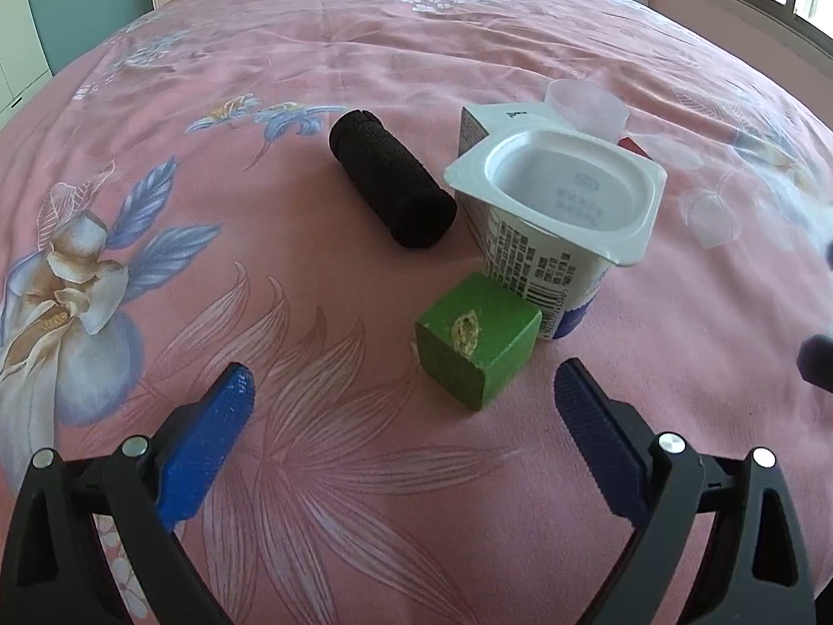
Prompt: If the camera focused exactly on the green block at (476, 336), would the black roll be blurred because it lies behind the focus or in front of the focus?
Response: behind the focus

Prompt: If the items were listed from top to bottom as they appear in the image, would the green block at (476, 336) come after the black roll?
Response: yes

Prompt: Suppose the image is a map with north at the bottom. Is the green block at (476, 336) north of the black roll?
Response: yes

